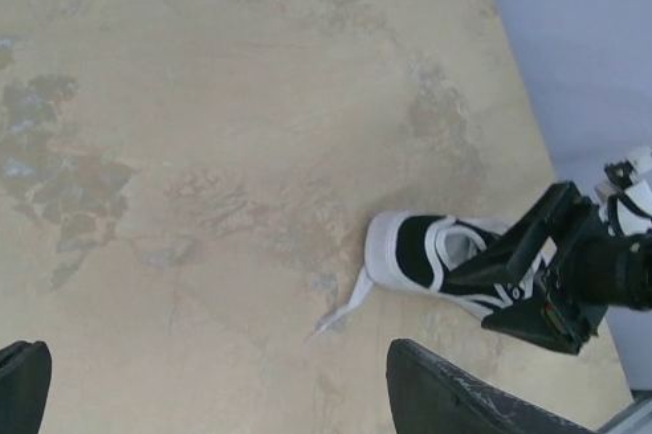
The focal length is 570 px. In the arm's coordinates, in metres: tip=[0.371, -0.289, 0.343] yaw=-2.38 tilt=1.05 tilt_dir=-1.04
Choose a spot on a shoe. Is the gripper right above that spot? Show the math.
Shoe: pixel (418, 244)
Spot straight below the gripper: (78, 355)
Error right in the image: about 0.274 m
Error up in the image: about 0.096 m
Image right, in the arm's axes = (cos(yaw), sin(yaw)) = (cos(-2.38), sin(-2.38)) = (-0.724, -0.690)
Image up, in the arm's axes = (-sin(yaw), cos(yaw)) = (0.690, -0.724)
Move = error right * image right + error up * image up = 0.274 * (-0.724, -0.690) + 0.096 * (0.690, -0.724) = (-0.132, -0.259) m
Goal = tip + move = (0.371, -0.289) + (-0.132, -0.259) = (0.239, -0.548) m
Distance to move = sqrt((-0.132)^2 + (-0.259)^2) = 0.291 m
Lined up (within 0.02 m)? 0.291 >= 0.02, so no
